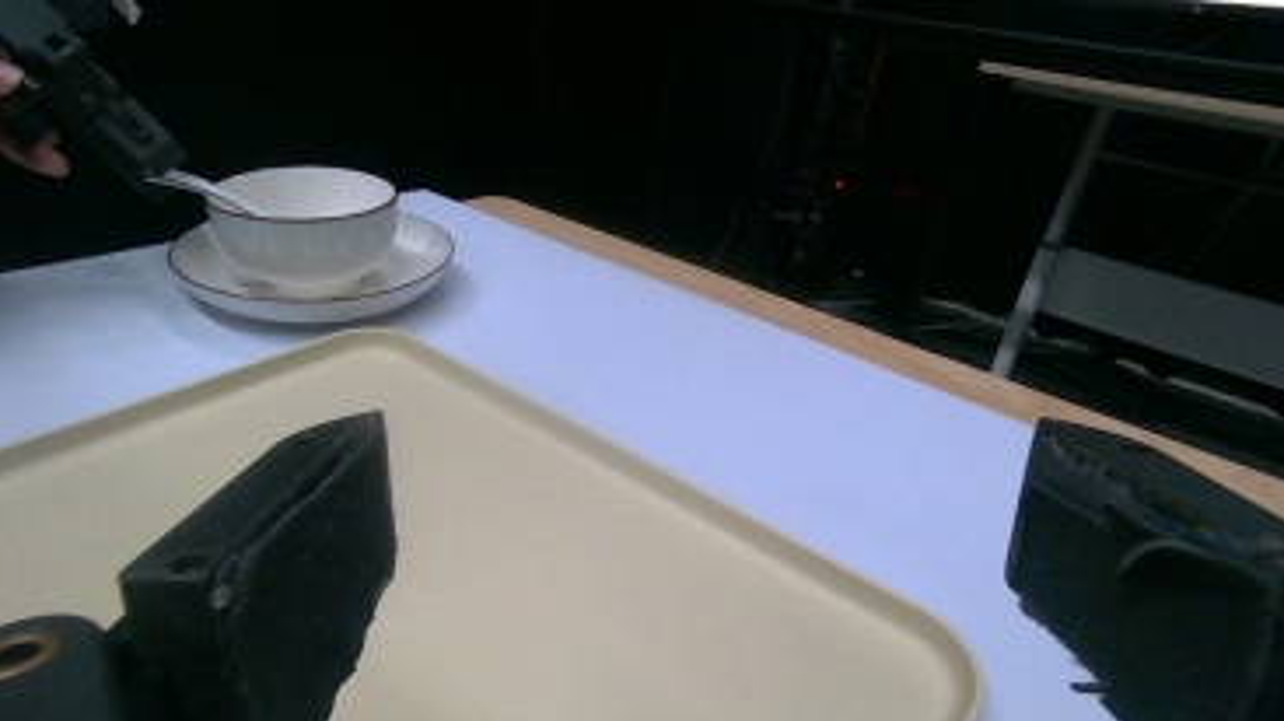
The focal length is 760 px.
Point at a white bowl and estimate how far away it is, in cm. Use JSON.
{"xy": [313, 243], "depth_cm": 44.5}
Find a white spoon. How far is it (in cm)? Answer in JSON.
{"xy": [176, 180], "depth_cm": 43.5}
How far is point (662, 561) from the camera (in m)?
0.323
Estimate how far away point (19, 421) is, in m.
0.365
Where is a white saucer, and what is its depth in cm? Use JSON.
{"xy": [418, 260], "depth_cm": 53.1}
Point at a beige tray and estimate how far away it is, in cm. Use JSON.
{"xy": [638, 677], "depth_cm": 27.1}
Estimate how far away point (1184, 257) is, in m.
1.639
